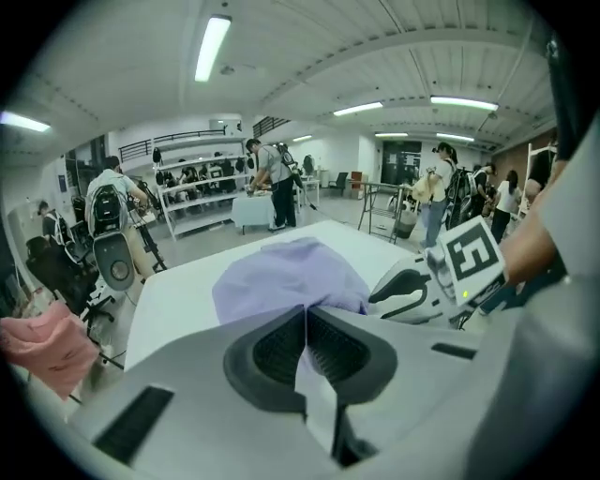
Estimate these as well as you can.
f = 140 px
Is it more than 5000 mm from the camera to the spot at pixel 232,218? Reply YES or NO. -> NO
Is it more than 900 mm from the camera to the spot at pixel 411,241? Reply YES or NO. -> YES
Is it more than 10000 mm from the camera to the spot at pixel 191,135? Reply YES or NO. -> NO
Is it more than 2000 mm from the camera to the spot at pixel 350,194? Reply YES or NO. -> YES
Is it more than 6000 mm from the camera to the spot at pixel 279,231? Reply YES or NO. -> NO
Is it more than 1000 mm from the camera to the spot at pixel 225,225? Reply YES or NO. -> YES
